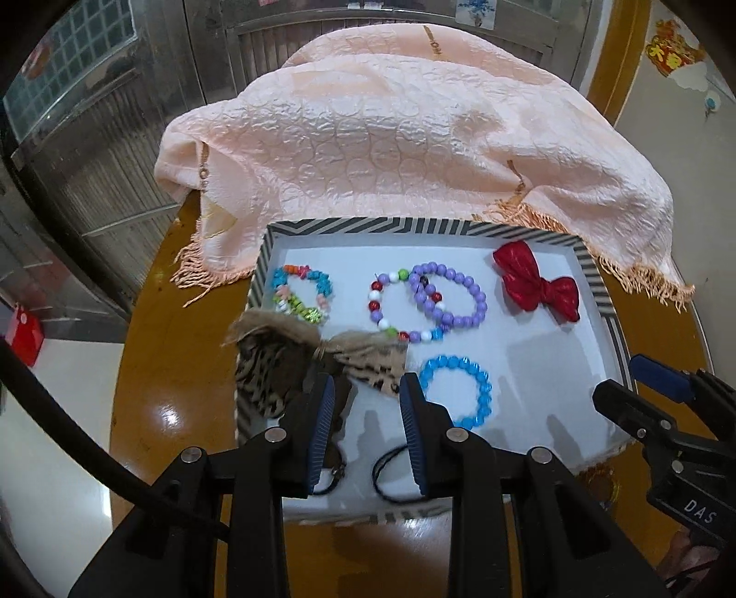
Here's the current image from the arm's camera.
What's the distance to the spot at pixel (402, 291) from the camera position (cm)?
24.0
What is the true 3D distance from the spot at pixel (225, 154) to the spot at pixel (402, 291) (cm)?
22.3
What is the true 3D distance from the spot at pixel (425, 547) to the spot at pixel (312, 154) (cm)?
35.5
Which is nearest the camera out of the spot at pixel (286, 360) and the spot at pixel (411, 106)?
spot at pixel (286, 360)
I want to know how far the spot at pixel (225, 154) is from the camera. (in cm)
22.6
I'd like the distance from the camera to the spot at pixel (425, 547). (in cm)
14.7
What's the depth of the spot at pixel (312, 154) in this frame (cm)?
24.8
